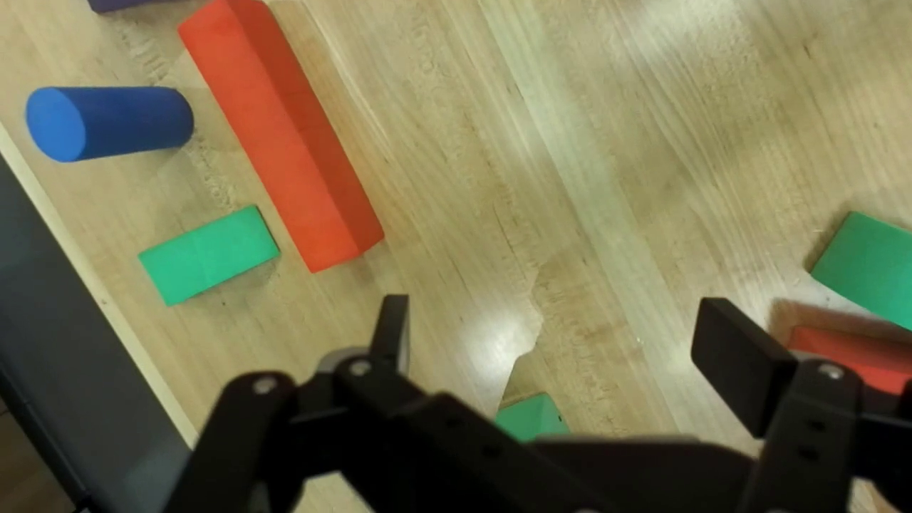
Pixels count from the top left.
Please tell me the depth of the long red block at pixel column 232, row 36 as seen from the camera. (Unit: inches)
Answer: 10.4 in.
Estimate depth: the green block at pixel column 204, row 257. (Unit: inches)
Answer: 12.9 in.
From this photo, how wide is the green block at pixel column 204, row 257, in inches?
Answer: 1.4 in.
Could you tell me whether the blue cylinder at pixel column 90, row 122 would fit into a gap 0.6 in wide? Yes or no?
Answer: No.
